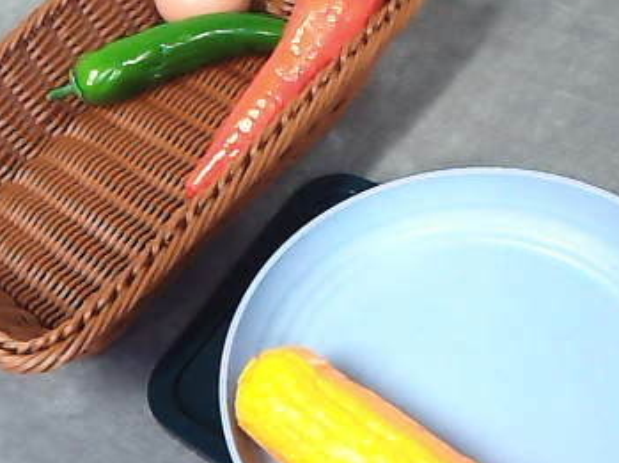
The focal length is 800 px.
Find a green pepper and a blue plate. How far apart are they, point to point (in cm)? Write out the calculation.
Green pepper: at (109, 73), depth ≈ 45.2 cm
Blue plate: at (543, 321), depth ≈ 33.8 cm
Gap in the image plane ≈ 24.0 cm
Depth gap = 45.2 - 33.8 = 11.4 cm
Straight-line distance = √(gap in the image plane² + depth gap²) = √(24.0² + 11.4²) = 26.6 cm
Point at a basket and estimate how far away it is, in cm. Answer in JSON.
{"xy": [34, 215], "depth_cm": 44.8}
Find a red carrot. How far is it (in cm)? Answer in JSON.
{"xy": [337, 0], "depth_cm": 38.2}
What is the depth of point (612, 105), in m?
0.393
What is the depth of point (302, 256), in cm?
35.9
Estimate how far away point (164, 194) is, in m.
0.431
